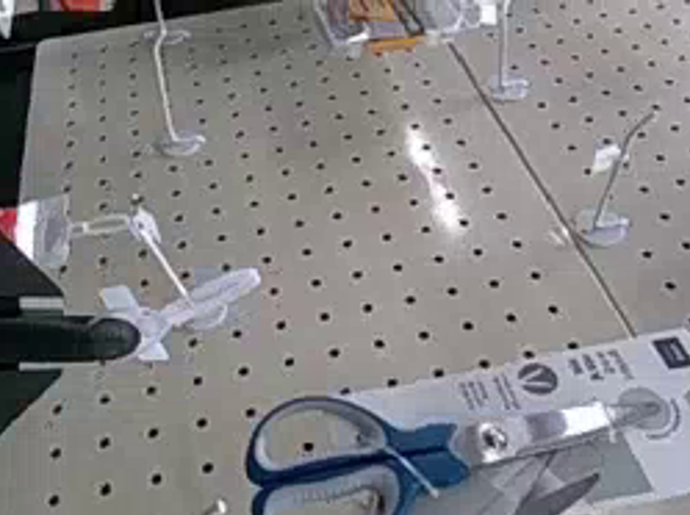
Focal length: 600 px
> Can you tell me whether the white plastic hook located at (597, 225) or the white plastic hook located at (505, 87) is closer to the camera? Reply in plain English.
Should be the white plastic hook located at (597, 225).
